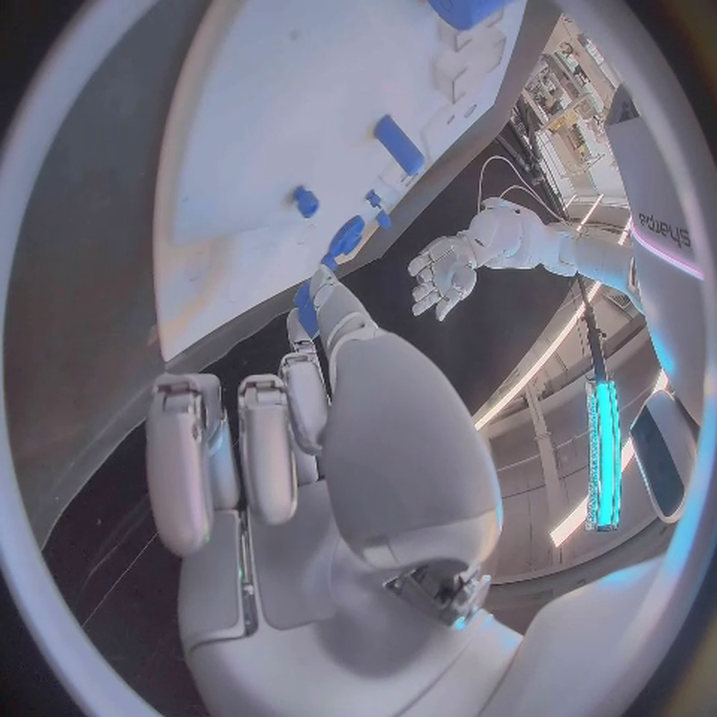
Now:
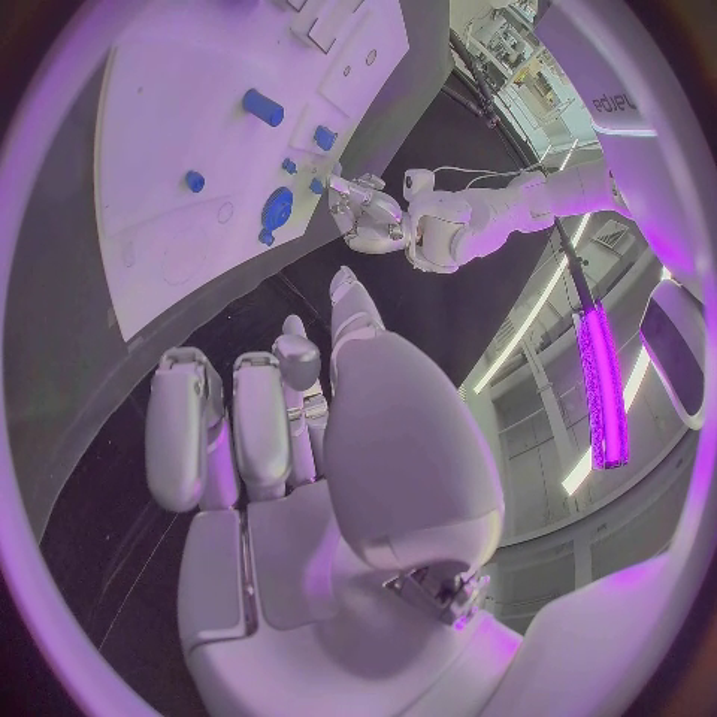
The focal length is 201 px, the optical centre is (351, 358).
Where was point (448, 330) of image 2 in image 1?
[462, 369]
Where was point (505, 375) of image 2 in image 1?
[505, 416]
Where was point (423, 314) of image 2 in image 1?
[440, 348]
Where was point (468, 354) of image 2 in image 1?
[477, 395]
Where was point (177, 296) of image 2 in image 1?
[231, 314]
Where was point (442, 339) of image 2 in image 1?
[455, 376]
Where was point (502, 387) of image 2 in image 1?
[501, 428]
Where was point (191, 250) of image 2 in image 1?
[261, 268]
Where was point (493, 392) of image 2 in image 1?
[491, 430]
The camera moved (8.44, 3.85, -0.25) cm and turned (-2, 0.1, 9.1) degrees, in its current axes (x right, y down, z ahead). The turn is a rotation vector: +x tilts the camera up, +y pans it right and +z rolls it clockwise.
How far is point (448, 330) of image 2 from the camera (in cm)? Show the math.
In image 1: (462, 369)
Lens distortion: too large to triangulate
Depth ≈ 111.4 cm
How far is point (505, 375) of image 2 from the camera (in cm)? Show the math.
In image 1: (505, 416)
Lens distortion: too large to triangulate
Depth ≈ 224.1 cm
